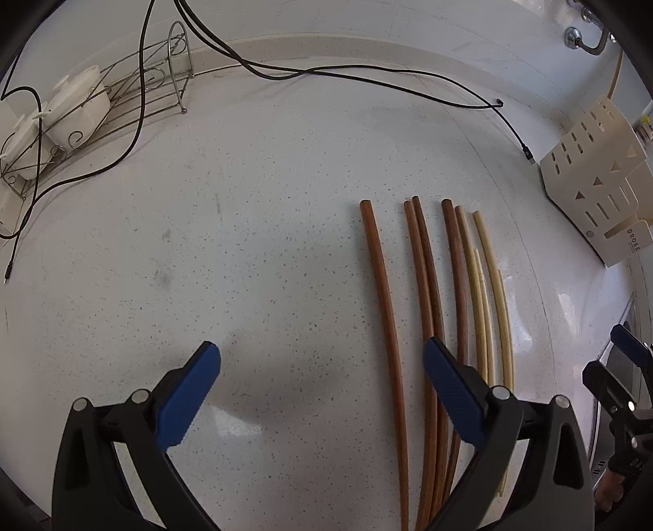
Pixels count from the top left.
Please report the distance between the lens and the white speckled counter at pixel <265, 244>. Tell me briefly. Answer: Roughly 15.5 centimeters.
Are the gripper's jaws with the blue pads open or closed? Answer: open
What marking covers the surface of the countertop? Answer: small dark speckles
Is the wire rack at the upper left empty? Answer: No, it is holding white containers.
